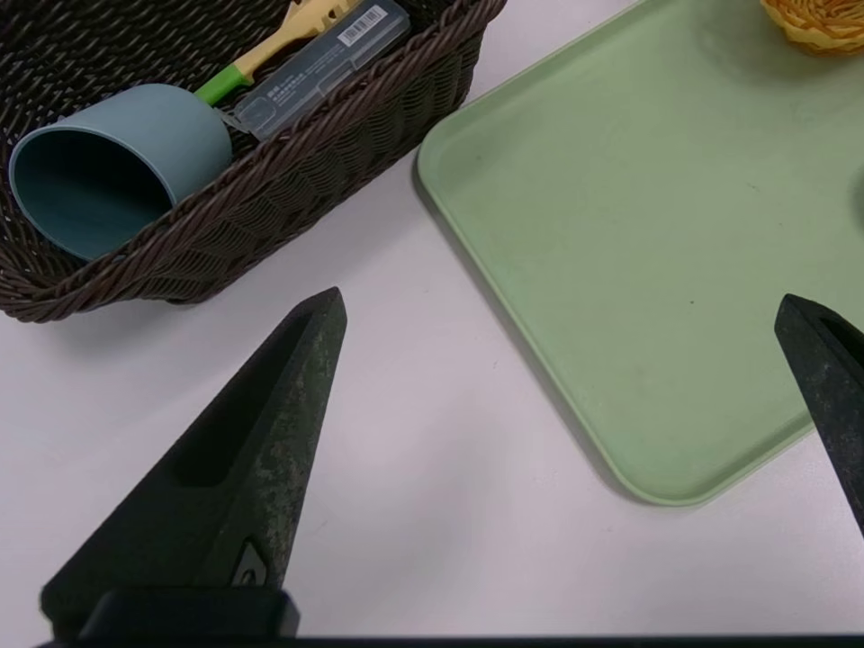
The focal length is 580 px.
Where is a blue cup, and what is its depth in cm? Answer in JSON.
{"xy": [108, 165], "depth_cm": 32.3}
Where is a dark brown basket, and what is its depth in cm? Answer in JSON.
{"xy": [40, 57], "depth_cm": 33.5}
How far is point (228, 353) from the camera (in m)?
0.353
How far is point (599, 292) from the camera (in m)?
0.328
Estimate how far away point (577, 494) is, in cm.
29.8
